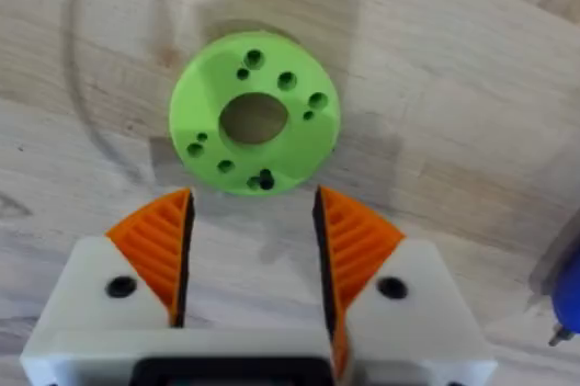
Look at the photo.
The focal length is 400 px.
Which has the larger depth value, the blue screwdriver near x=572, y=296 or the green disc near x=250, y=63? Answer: the blue screwdriver
